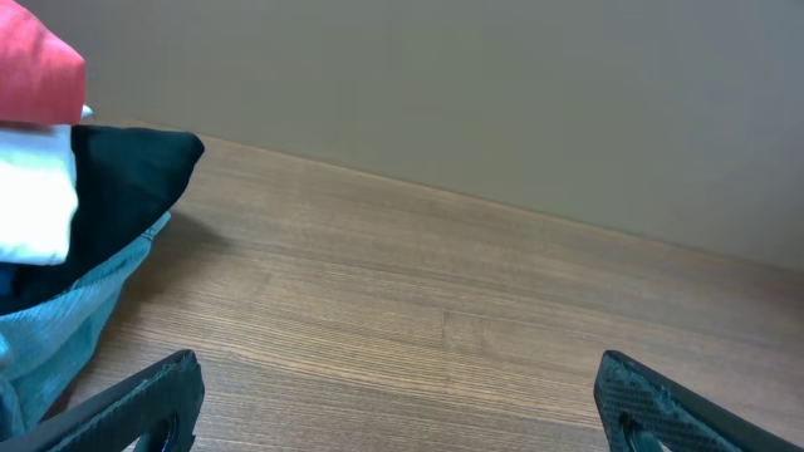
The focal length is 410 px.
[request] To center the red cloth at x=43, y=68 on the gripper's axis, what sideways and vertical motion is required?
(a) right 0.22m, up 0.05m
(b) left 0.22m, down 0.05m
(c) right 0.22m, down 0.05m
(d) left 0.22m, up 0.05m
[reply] d
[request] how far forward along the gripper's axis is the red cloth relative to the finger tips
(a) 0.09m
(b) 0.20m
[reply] b
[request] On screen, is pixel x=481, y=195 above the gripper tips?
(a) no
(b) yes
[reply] b
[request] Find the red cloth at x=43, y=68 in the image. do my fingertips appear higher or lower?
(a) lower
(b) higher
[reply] a
